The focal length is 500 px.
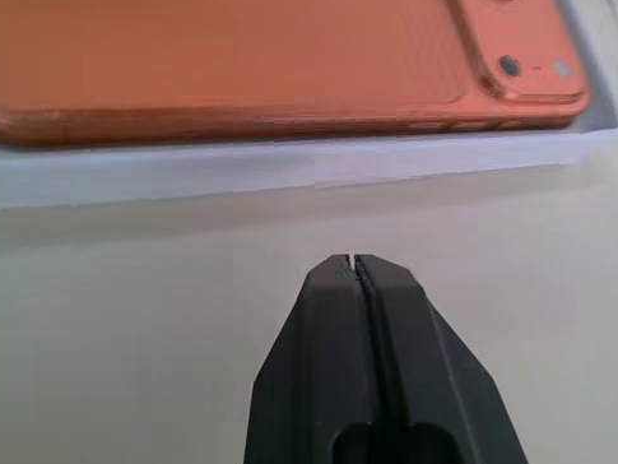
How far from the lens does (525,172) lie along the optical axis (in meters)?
0.176

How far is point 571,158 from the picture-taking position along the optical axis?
7.26 inches

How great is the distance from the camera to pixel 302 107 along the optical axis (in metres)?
0.126

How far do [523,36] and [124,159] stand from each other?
140 mm

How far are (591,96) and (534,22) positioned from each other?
39mm

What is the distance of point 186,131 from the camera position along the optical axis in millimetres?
116

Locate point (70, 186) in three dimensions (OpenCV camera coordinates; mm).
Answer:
(-52, -10, 110)

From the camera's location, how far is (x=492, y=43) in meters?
0.164

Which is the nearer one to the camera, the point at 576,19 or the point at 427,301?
the point at 427,301

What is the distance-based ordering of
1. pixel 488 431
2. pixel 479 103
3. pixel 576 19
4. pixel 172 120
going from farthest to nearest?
pixel 576 19 → pixel 479 103 → pixel 172 120 → pixel 488 431

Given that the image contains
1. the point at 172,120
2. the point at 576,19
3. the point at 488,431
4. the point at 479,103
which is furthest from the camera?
the point at 576,19

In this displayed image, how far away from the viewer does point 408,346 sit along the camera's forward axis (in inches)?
2.60

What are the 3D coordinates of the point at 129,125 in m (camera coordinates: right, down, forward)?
(-0.039, -0.023, 0.110)

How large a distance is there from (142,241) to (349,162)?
2.26 inches

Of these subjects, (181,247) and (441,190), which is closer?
(181,247)

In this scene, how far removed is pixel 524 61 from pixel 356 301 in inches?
5.17

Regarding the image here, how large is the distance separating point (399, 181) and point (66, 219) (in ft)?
0.301

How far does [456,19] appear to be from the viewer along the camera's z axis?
163 mm

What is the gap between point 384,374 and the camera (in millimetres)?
65

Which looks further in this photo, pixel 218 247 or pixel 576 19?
pixel 576 19

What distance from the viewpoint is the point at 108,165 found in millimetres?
108

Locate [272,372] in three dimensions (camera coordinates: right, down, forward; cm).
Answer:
(-0.5, 1.9, 6.6)

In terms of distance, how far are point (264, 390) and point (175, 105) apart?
73 millimetres
